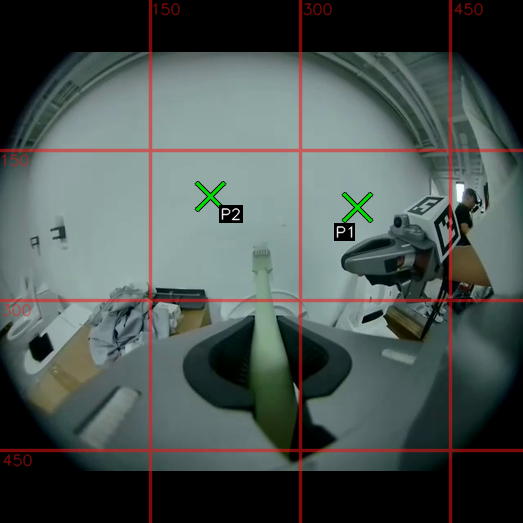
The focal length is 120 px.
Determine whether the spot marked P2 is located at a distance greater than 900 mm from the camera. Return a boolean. False
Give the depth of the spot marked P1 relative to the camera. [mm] I'd say 632 mm.
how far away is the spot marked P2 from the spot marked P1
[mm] roughly 830 mm
